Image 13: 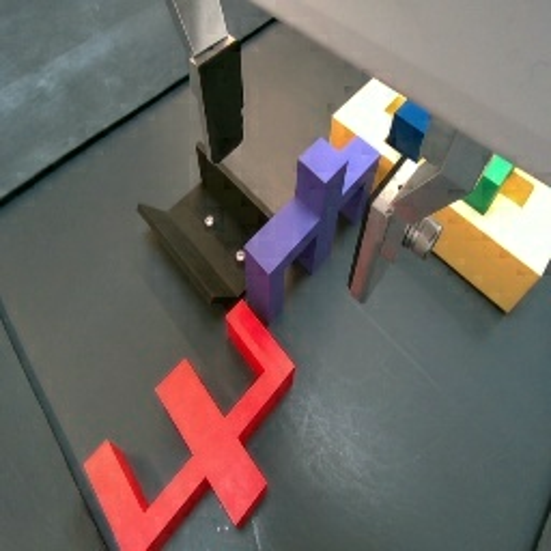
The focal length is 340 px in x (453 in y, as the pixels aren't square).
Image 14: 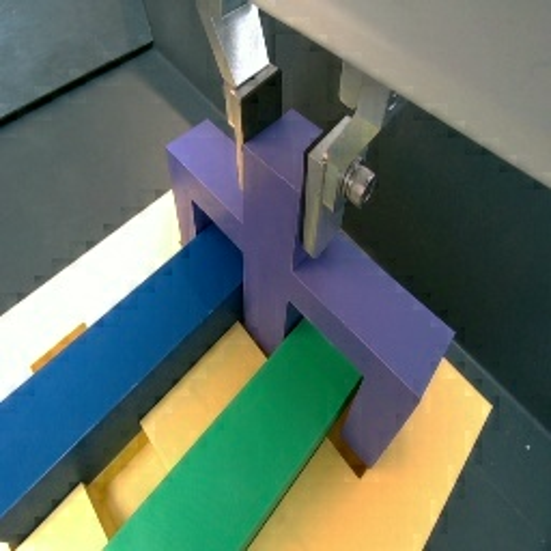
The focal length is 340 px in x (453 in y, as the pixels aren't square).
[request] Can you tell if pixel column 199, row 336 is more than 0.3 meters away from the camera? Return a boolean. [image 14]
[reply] false
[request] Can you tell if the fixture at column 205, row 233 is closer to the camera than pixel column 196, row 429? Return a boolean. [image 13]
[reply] false
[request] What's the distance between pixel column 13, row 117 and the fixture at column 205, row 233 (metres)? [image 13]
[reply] Best guess: 0.253 meters.
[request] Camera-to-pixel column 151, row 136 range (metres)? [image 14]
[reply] 0.361 meters, roughly.
